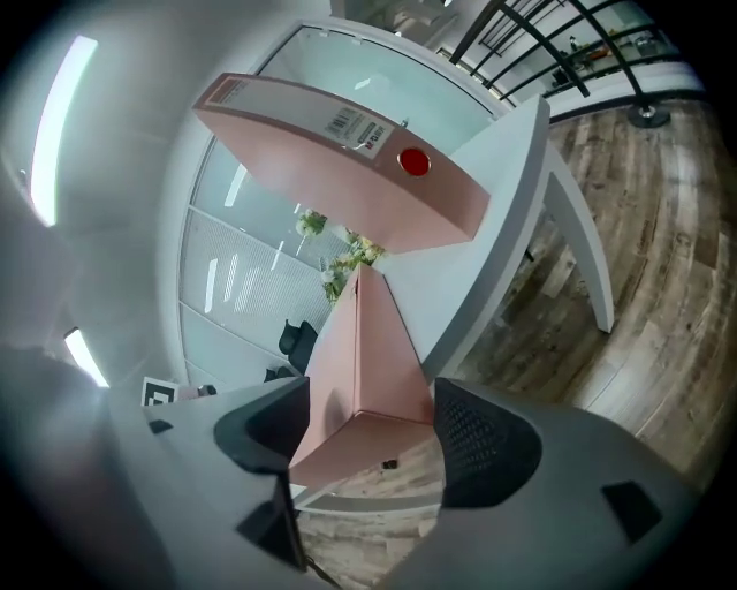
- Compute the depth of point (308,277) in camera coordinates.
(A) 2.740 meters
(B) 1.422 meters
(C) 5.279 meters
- B
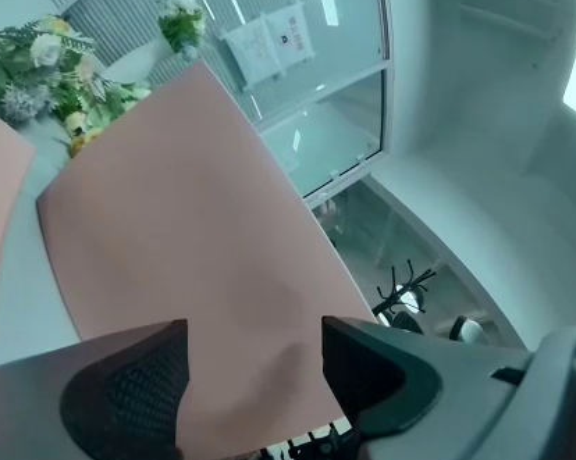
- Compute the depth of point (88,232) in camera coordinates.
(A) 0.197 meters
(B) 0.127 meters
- B
